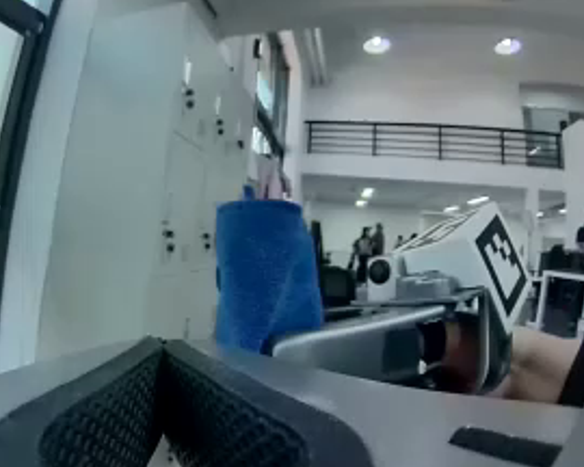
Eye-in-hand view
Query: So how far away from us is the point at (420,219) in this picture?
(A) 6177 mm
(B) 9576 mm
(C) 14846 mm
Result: (A) 6177 mm
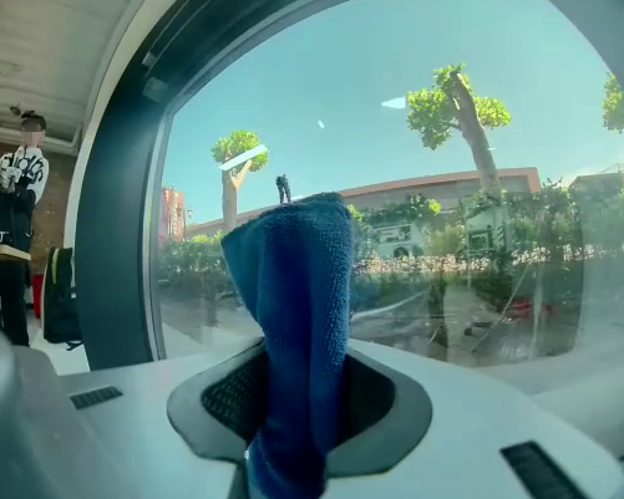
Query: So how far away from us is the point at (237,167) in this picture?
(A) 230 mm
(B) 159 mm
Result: (A) 230 mm
